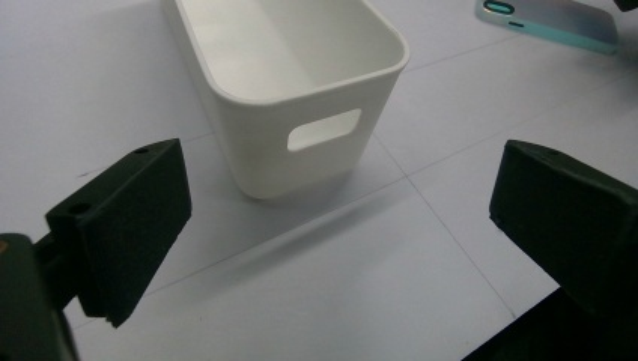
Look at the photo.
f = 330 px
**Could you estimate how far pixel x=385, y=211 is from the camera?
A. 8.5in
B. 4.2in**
A. 8.5in

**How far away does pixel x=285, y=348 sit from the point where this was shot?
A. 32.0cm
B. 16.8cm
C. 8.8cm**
B. 16.8cm

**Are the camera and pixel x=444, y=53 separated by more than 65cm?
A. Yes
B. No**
B. No

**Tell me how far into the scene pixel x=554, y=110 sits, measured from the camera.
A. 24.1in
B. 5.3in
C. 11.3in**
C. 11.3in

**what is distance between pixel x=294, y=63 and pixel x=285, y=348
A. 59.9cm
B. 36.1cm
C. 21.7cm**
C. 21.7cm

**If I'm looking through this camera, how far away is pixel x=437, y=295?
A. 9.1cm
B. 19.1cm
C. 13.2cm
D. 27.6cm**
B. 19.1cm

